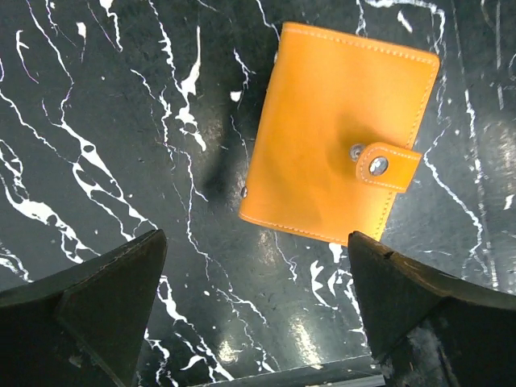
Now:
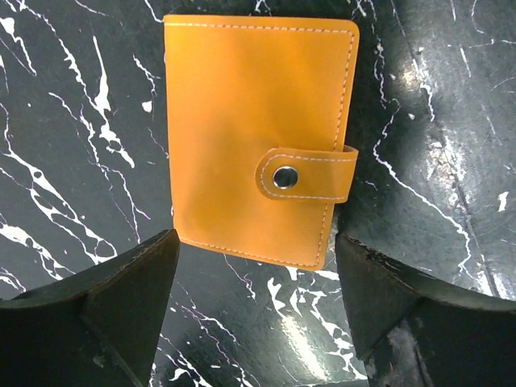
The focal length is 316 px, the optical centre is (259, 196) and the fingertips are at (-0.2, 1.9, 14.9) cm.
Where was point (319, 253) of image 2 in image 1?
[376, 235]
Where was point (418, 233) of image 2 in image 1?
[445, 223]
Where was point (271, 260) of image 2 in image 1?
[333, 240]
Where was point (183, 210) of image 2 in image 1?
[257, 192]
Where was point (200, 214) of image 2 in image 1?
[274, 196]
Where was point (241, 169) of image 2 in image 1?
[332, 158]
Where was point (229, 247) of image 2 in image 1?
[297, 227]
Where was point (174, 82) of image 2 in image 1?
[282, 78]
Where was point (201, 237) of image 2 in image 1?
[270, 217]
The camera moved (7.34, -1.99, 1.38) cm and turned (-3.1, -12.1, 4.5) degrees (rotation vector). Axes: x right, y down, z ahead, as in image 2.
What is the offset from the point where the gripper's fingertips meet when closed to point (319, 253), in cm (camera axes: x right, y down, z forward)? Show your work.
Same point in image 1: (376, 235)
Lens distortion: small
With the camera's turn undone = (376, 235) rotated by (3.1, 12.1, -4.5) degrees = (461, 208)
Parallax in x = 461 − 319 = 142 px
Pixels from centre = 461 − 259 = 202 px
Depth = (focal length × move right − pixels from centre × move ahead) / parallax = (316 × 7.34 − 202 × 1.38) / 142 = (2319.44 − 278.76) / 142 = 2040.68 / 142 = 14.4 cm
Right of the camera = (x − centre x) × depth / focal length = (319 − 259) × 14.4 / 316 = 2.7 cm
Down from the camera = (y − centre y) × depth / focal length = (253 − 196) × 14.4 / 316 = 2.6 cm
From the fingertips = (right, down, depth) − fingertips = (2.7, 2.6, 14.4) − (-0.2, 1.9, 14.9) = (2.9, 0.7, -0.5) cm
Between the fingers? maybe
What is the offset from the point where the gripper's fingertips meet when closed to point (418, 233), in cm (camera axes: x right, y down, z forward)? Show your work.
Same point in image 1: (445, 223)
Lens distortion: small
With the camera's turn undone = (445, 223) rotated by (3.1, 12.1, -4.5) degrees = (550, 189)
Parallax in x = 550 − 418 = 132 px
Pixels from centre = 550 − 259 = 291 px
Depth = (focal length × move right − pixels from centre × move ahead) / parallax = (316 × 7.34 − 291 × 1.38) / 132 = (2319.44 − 401.58) / 132 = 1917.86 / 132 = 14.5 cm
Right of the camera = (x − centre x) × depth / focal length = (418 − 259) × 14.5 / 316 = 7.3 cm
Down from the camera = (y − centre y) × depth / focal length = (233 − 196) × 14.5 / 316 = 1.7 cm
From the fingertips = (right, down, depth) − fingertips = (7.3, 1.7, 14.5) − (-0.2, 1.9, 14.9) = (7.5, -0.2, -0.4) cm
Between the fingers? no
